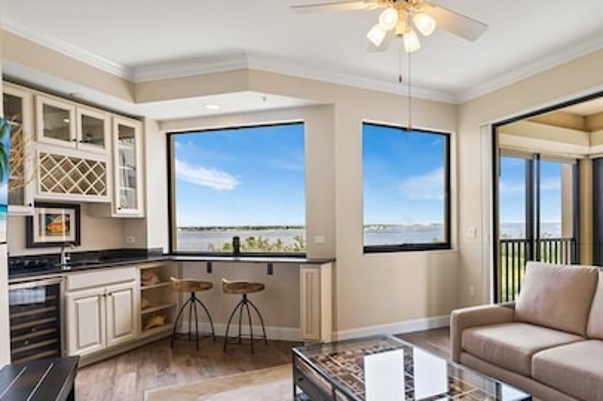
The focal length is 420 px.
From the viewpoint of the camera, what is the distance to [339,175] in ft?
14.5

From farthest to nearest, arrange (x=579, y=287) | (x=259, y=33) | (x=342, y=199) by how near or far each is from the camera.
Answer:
(x=342, y=199) > (x=259, y=33) > (x=579, y=287)

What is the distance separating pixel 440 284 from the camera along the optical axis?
482cm

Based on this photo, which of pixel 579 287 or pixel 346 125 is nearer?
pixel 579 287

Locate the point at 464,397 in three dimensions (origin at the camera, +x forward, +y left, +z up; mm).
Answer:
(1939, -806, -978)

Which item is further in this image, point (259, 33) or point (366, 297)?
point (366, 297)

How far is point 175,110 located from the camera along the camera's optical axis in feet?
15.9

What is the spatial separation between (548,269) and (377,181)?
87.0 inches

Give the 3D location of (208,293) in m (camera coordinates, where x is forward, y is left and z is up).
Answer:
(5.00, 1.02, -1.08)

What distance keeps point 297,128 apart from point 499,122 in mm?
2246

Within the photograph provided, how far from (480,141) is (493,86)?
0.60 meters

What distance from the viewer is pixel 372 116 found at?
15.2 feet

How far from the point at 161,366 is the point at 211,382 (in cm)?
72

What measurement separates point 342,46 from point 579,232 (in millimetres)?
3084

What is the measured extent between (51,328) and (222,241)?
1.86m

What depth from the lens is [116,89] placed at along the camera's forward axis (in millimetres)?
4450

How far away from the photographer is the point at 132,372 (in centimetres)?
380

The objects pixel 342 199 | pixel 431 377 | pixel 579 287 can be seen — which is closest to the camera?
pixel 431 377

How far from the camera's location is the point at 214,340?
15.4 ft

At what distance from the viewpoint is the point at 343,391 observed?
2142 mm

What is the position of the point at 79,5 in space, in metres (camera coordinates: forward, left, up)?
(3.29, 1.47, 1.31)

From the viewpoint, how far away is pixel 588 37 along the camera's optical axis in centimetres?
331

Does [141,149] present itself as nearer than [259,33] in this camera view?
No
